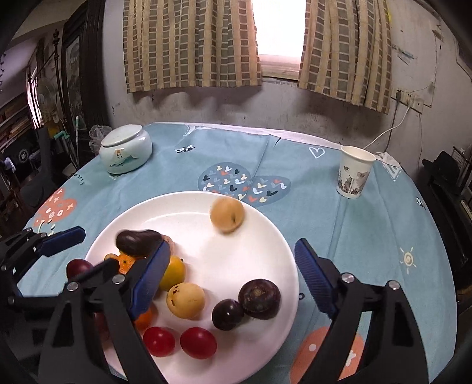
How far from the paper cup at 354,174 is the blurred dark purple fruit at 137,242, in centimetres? 32.8 centimetres.
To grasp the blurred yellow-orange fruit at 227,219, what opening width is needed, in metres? 0.046 metres.
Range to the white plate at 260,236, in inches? 8.3 inches.
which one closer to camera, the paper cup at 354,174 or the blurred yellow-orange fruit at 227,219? The blurred yellow-orange fruit.
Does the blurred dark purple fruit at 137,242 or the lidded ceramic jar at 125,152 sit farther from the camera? The lidded ceramic jar.
